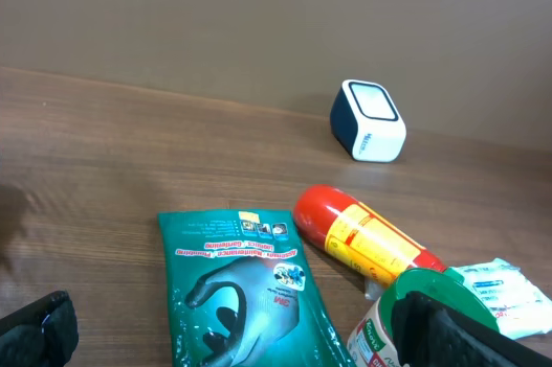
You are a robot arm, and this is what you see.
**whats the distance gripper tips -> the glove packet located at (251,328)
Use a full sentence.**
The separation between the fingertips and the glove packet located at (251,328) measures 16.6 cm.

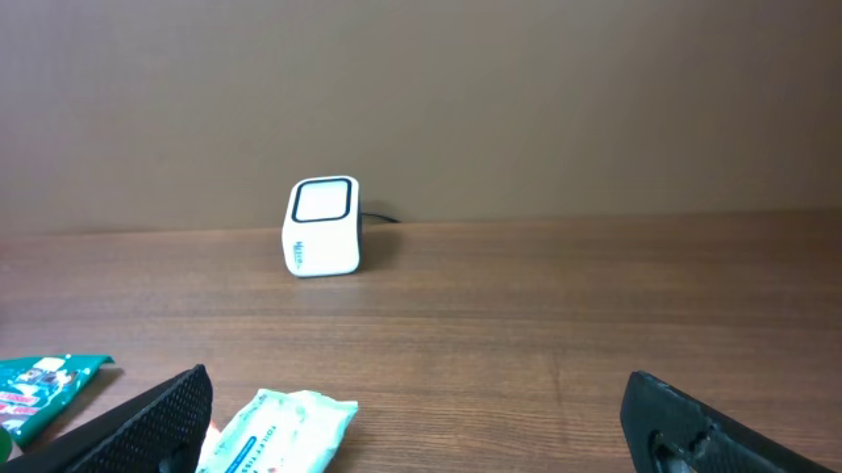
**whats the distance gripper tips -> the white barcode scanner located at (322,224)
Use a full sentence.**
The separation between the fingertips and the white barcode scanner located at (322,224) measures 43.1 cm.

